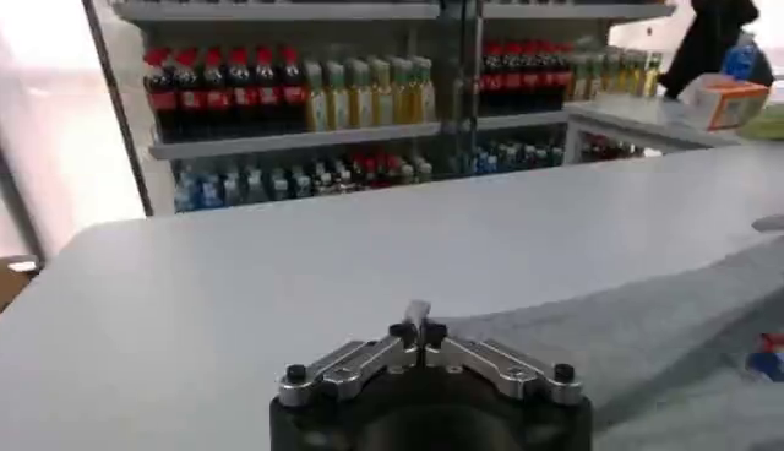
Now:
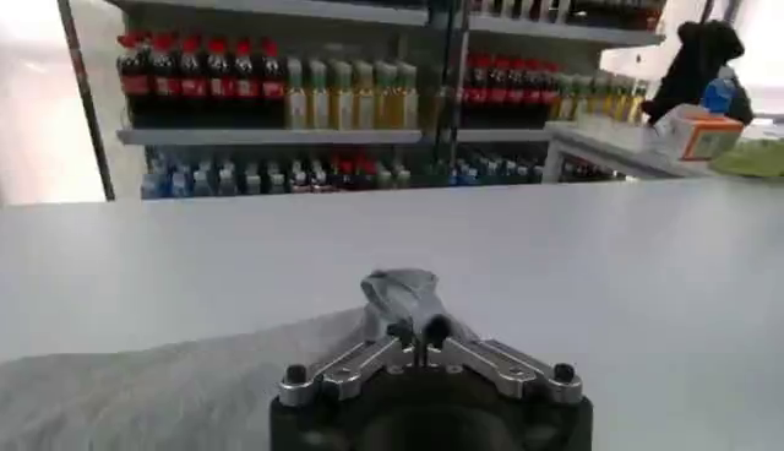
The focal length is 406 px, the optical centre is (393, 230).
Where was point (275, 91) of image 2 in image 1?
[296, 95]
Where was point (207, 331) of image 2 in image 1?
[312, 321]
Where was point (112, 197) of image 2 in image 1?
[150, 212]
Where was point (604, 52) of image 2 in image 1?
[613, 27]
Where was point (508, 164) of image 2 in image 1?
[527, 149]
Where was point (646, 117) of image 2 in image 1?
[662, 89]
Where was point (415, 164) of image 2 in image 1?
[437, 156]
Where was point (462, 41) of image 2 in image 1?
[476, 30]
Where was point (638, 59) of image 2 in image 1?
[649, 32]
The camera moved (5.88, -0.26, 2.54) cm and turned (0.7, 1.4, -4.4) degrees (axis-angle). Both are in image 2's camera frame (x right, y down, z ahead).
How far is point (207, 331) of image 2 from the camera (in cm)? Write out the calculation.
Same point in image 1: (312, 321)
Lens distortion: small
Without the rotation = (312, 321) rotated by (-0.7, -1.4, 4.4) degrees = (294, 320)
Parallax in x = 294 - 207 = 87 px
Pixels from centre = 294 - 393 = -99 px
Depth = (focal length · move right - pixels from centre · move ahead) / parallax = (406 · 5.88 - (-99) · 2.54) / 87 = (2387.28 - (-251.46)) / 87 = 2638.74 / 87 = 30.3 cm
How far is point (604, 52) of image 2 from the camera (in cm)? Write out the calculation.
Same point in image 1: (613, 27)
Lens distortion: small
Without the rotation = (613, 27) rotated by (-0.7, -1.4, 4.4) degrees = (614, 52)
Parallax in x = 614 - 604 = 10 px
Pixels from centre = 614 - 393 = 221 px
Depth = (focal length · move right - pixels from centre · move ahead) / parallax = (406 · 5.88 - 221 · 2.54) / 10 = (2387.28 - 561.34) / 10 = 1825.94 / 10 = 182.6 cm
